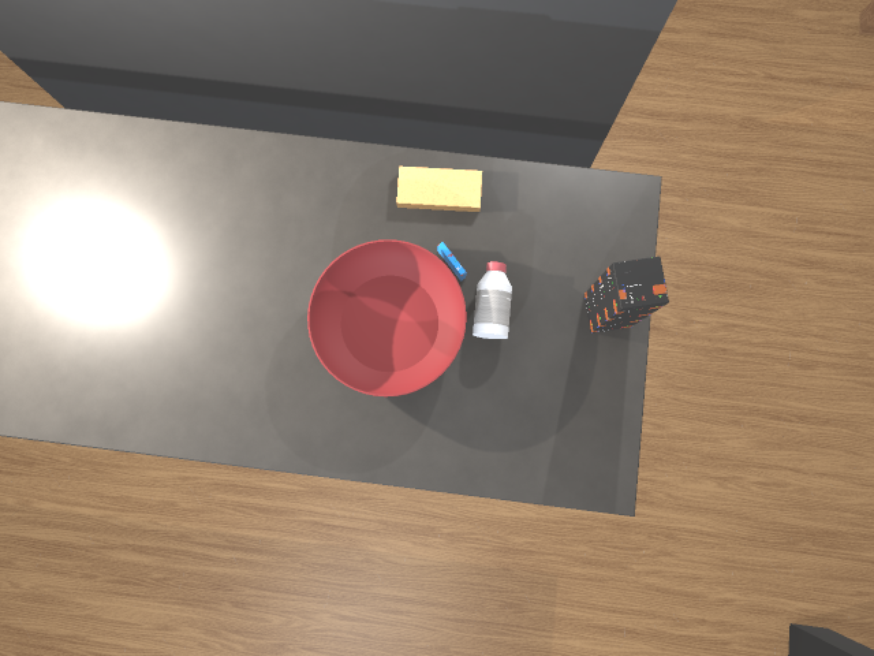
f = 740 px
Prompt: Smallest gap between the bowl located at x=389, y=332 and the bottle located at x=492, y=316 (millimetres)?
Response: 18 millimetres

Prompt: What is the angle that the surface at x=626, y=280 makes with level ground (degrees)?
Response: 0 degrees

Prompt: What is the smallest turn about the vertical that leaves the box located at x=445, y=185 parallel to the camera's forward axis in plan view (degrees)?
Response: 83 degrees

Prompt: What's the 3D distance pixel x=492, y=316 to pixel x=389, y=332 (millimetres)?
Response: 161 millimetres

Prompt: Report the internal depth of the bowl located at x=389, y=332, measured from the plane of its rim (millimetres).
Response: 58 millimetres

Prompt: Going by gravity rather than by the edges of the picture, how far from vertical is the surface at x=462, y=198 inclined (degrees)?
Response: 88 degrees

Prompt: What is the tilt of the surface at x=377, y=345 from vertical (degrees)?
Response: 90 degrees

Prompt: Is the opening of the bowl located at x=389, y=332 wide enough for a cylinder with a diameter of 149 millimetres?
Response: yes

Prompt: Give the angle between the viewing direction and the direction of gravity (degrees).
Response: 9 degrees

